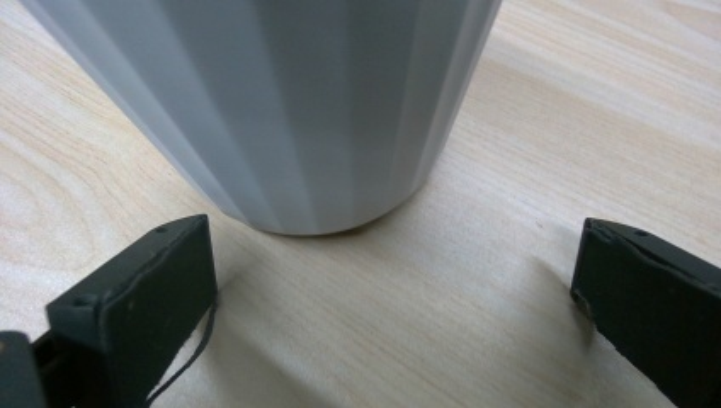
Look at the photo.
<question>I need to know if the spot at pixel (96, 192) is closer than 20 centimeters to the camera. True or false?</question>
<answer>true</answer>
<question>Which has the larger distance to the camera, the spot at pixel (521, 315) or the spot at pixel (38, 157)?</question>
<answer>the spot at pixel (38, 157)</answer>
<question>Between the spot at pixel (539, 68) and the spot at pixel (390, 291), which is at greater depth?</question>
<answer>the spot at pixel (539, 68)</answer>
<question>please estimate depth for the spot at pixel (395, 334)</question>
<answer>approximately 9.5 centimeters</answer>
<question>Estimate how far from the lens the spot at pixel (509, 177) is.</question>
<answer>approximately 11.4 centimeters</answer>
